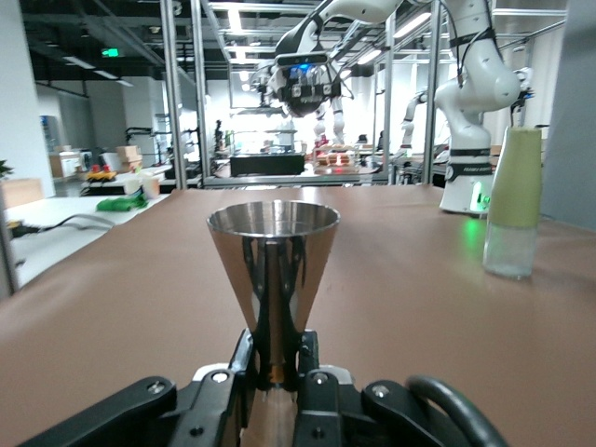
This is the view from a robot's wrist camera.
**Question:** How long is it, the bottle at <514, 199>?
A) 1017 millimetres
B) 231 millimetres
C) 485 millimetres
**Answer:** B

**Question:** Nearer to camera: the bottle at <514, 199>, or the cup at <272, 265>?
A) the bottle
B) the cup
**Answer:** B

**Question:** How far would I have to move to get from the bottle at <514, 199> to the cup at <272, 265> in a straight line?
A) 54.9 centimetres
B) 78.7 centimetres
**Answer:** A

